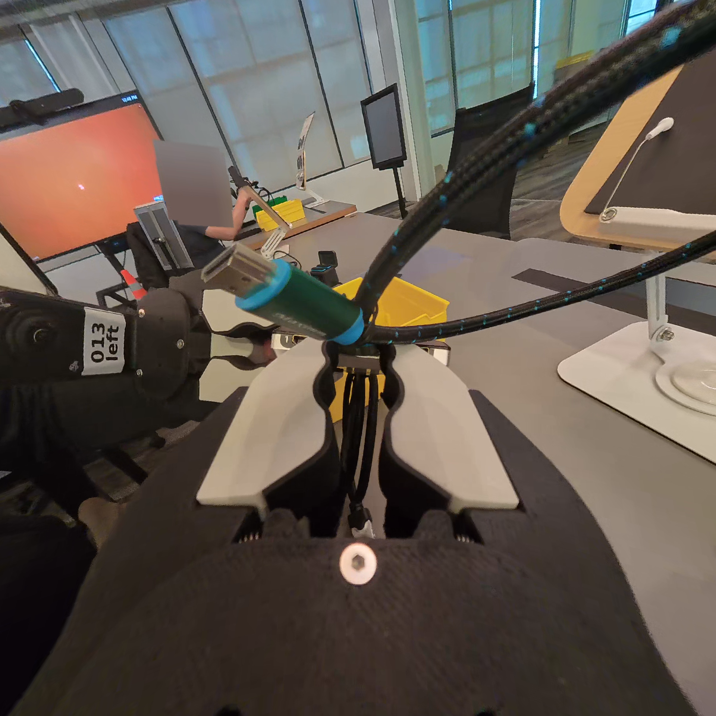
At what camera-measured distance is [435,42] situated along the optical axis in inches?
163.97

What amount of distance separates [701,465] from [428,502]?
0.33 meters

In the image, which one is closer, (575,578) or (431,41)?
(575,578)

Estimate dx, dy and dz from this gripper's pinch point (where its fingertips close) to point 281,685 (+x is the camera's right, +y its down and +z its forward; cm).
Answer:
(-1.0, 5.2, -10.5)

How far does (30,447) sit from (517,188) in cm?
479.2

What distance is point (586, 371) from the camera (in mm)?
358

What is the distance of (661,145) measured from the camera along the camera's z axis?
265 millimetres

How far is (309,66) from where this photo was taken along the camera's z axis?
398.5 cm

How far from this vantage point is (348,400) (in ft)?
0.53

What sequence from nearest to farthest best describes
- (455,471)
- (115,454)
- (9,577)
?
(455,471)
(9,577)
(115,454)

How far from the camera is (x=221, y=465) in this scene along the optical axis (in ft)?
0.23

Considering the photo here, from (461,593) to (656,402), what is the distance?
381 millimetres

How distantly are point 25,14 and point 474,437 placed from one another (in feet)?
16.55

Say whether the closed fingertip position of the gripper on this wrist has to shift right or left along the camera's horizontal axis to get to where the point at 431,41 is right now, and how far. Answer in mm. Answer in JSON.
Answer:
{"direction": "right", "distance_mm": 1015}

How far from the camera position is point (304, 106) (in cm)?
416.1

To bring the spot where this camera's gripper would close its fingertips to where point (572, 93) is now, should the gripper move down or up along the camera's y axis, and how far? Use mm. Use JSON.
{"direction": "up", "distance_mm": 31}

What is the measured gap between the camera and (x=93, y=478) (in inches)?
62.69

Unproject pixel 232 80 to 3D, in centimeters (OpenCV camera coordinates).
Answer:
(-158.9, -350.1, 379.3)

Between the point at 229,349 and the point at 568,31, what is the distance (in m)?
7.23

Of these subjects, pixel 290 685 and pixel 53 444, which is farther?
pixel 53 444

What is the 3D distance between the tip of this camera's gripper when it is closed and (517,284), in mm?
543

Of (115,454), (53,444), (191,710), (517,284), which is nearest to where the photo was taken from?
(191,710)

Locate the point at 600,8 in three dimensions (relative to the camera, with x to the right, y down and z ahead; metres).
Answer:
(3.429, -4.934, 4.240)

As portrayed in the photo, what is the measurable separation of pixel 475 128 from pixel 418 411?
58.99 inches

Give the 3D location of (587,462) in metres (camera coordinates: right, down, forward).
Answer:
(0.212, 0.096, 0.278)

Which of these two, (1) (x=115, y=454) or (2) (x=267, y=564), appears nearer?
(2) (x=267, y=564)

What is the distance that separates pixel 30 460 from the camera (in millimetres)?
354
